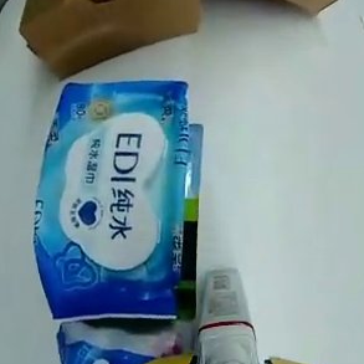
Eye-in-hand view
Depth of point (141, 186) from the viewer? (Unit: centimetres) 17.5 cm.
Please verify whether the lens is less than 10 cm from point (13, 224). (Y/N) N.
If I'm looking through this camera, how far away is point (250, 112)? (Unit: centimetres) 22.0 cm.
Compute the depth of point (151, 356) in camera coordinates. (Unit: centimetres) 14.3 cm.
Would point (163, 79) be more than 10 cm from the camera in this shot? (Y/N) Y.
